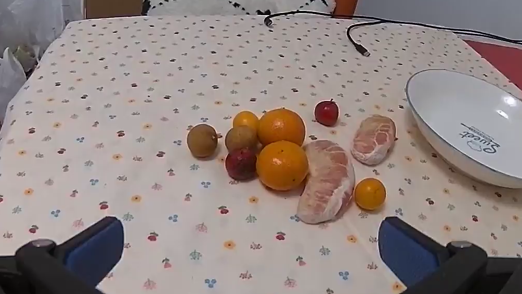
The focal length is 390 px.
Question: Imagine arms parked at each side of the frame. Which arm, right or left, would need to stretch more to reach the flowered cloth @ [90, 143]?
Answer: right

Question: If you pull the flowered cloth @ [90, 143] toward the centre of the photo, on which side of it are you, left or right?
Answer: right

